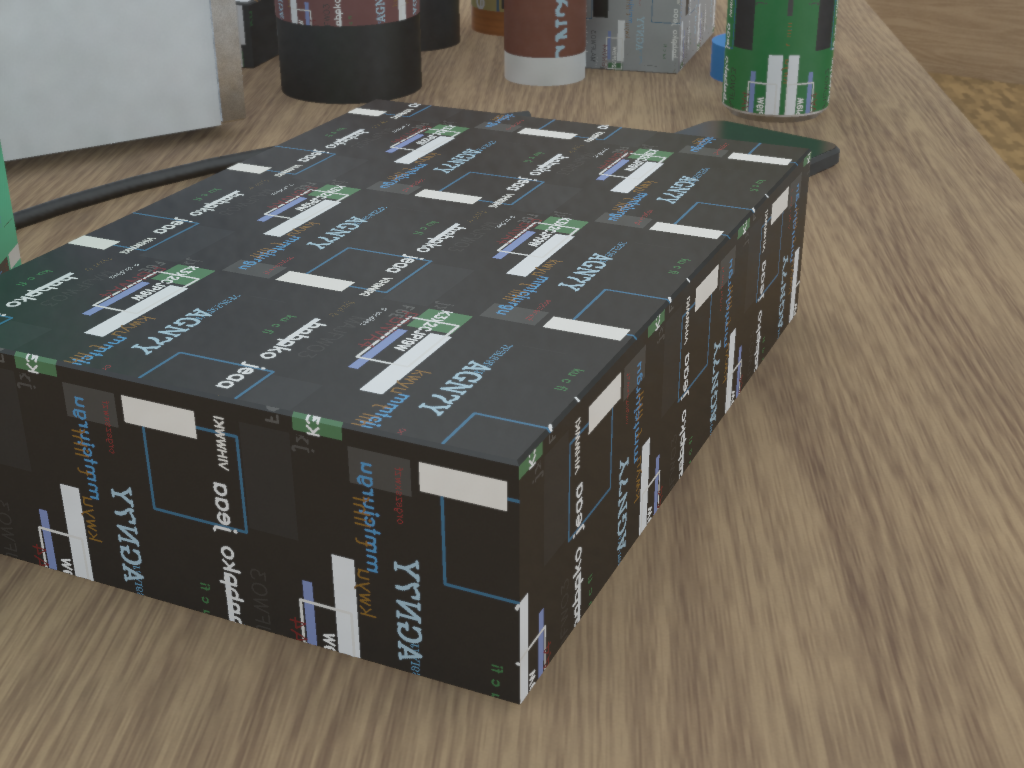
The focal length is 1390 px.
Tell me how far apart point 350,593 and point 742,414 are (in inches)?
6.04

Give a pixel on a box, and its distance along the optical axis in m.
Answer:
(395, 377), 0.294 m

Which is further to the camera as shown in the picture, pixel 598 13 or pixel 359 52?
pixel 598 13

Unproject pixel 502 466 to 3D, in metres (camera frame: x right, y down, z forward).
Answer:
(-0.002, 0.016, 0.263)

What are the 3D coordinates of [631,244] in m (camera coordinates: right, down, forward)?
(0.031, -0.037, 0.366)

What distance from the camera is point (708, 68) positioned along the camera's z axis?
0.789 meters

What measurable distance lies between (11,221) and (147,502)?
14.8cm

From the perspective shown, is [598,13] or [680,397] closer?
[680,397]

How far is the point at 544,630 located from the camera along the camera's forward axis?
0.955ft

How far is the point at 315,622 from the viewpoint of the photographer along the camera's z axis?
0.988 feet

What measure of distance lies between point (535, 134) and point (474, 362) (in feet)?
0.587

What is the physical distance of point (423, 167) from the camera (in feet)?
1.407

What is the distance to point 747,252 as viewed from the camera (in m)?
0.392

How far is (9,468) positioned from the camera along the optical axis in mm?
324

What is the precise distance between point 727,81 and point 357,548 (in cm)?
46.6

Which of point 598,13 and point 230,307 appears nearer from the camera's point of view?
point 230,307

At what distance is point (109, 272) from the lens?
351 millimetres

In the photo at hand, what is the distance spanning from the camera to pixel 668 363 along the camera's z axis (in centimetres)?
34.0
